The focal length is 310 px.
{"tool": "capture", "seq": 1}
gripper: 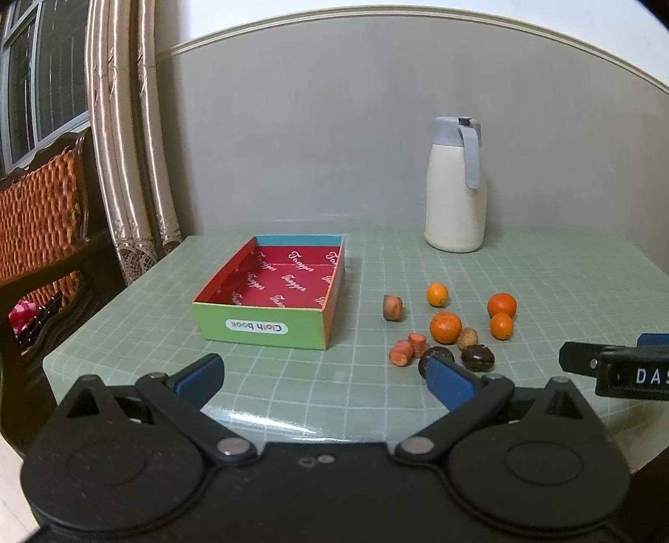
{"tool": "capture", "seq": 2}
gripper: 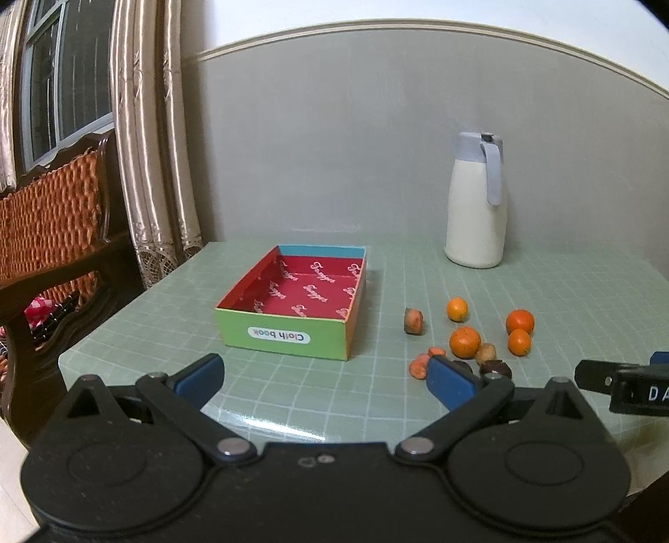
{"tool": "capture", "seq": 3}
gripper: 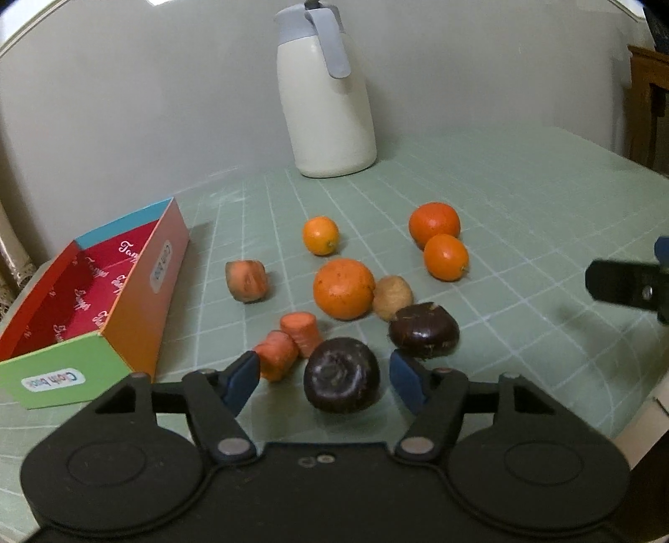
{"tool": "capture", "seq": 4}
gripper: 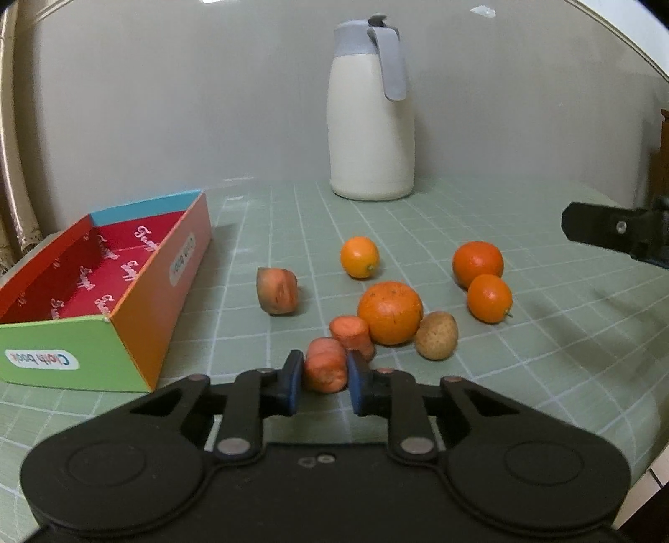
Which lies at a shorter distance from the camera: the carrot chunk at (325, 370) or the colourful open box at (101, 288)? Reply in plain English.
It's the carrot chunk.
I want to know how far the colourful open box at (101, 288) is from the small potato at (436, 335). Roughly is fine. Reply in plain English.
Roughly 0.30 m.
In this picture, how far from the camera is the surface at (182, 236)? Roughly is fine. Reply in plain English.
I'd say 0.23 m.
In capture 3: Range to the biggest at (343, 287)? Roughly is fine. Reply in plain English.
Roughly 0.18 m from the viewpoint.
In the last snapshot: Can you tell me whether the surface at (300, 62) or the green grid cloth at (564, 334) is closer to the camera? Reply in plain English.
the green grid cloth at (564, 334)
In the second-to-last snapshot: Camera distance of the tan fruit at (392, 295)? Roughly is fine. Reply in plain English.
About 0.18 m from the camera.
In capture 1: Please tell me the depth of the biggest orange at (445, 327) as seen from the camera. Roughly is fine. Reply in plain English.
Estimated at 0.34 m.
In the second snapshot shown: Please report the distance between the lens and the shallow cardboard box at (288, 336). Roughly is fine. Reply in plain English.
About 0.36 m from the camera.
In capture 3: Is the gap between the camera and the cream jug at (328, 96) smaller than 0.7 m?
yes
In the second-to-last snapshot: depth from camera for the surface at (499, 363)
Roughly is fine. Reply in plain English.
It's about 0.15 m away.
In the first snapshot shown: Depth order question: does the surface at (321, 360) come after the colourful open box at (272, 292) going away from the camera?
no
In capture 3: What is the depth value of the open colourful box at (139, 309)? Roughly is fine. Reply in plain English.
Its depth is about 0.19 m.
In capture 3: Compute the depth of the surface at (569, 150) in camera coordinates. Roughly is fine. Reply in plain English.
The camera is 0.41 m from the surface at (569, 150).
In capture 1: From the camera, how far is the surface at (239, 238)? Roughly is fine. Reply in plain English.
Looks like 0.73 m.
